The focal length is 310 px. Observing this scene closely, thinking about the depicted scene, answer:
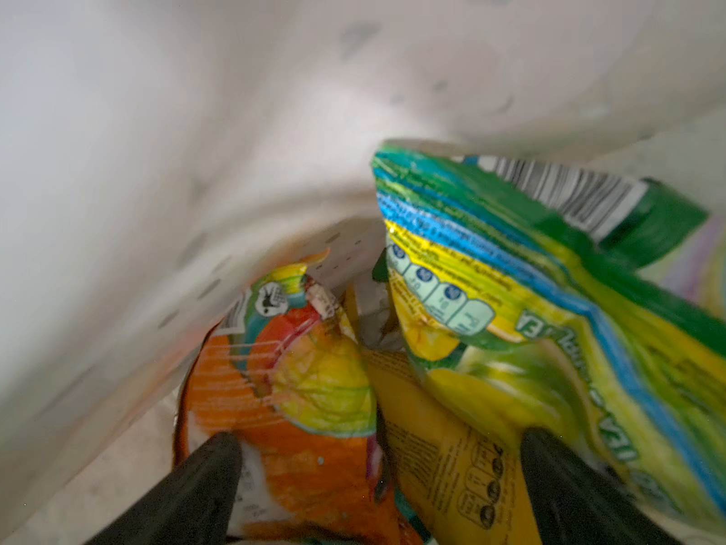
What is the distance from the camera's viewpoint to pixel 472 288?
7.5cm

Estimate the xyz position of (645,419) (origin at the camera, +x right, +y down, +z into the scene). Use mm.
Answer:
(65, 31, 66)

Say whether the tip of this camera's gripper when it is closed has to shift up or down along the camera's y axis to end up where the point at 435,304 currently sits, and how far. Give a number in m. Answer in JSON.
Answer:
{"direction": "up", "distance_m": 0.042}

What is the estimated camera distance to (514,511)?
10.4 cm

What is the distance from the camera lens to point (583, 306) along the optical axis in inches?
2.78

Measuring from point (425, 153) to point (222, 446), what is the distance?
3.61 inches

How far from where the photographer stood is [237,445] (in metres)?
0.096

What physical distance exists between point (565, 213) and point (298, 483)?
105 mm

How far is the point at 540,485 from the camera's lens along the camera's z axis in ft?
0.282

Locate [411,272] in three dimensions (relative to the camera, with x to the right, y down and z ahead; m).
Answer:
(0.013, 0.000, 0.080)

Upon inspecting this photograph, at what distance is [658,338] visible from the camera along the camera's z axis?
0.065 metres

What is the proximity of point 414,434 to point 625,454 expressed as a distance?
0.066 metres

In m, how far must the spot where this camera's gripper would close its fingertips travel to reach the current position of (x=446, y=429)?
0.032

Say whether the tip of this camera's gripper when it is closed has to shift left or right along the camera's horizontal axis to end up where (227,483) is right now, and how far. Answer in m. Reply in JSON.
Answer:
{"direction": "left", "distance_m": 0.045}

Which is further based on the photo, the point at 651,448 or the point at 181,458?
the point at 181,458

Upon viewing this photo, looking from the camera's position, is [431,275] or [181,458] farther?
[181,458]

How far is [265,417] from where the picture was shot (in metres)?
0.098

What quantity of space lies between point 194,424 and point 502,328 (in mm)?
100

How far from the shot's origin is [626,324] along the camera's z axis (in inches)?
2.66

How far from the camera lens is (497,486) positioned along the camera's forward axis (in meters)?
0.107

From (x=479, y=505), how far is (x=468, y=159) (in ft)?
0.357

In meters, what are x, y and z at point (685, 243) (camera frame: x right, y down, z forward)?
(0.071, -0.006, 0.063)

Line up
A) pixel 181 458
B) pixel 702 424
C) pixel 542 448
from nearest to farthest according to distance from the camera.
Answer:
pixel 702 424, pixel 542 448, pixel 181 458

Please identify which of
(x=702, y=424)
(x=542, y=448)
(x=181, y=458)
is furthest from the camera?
(x=181, y=458)

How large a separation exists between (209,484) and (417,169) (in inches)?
3.56

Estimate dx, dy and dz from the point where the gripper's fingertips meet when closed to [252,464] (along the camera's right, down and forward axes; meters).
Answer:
(-0.041, 0.007, 0.004)
